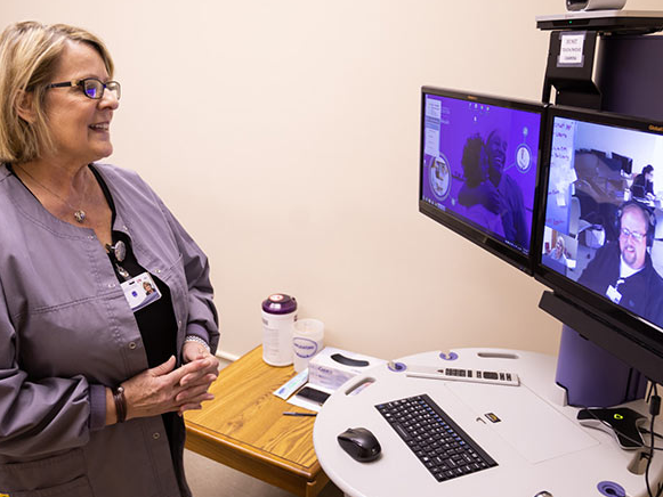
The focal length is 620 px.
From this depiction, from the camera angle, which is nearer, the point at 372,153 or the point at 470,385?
the point at 470,385

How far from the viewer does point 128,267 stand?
134 cm

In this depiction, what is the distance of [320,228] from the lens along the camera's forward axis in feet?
7.70

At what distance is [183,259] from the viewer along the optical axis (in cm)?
160

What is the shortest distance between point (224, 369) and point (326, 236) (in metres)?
0.64

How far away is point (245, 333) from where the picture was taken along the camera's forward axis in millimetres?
2702

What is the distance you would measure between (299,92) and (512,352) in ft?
3.90

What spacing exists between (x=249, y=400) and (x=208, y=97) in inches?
47.5

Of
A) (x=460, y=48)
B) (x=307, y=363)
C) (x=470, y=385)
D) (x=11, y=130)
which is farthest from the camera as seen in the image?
(x=307, y=363)

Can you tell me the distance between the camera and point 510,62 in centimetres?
183

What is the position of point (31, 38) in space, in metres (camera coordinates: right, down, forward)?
(-0.59, -0.41, 1.23)

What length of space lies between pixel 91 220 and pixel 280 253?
119cm

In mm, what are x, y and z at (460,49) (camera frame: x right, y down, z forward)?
(396, -611, 1902)

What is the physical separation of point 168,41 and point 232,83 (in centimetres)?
36

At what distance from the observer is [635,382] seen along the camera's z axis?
4.80ft

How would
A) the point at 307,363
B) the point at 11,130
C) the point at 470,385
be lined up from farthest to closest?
1. the point at 307,363
2. the point at 470,385
3. the point at 11,130

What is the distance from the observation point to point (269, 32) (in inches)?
89.1

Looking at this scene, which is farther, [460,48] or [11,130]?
[460,48]

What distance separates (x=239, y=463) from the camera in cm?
194

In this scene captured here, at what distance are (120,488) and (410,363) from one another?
792 millimetres

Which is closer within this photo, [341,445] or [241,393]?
[341,445]

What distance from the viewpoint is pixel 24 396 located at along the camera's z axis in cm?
115

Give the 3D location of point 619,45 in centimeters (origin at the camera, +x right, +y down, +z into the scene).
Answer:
(62, -44, 133)
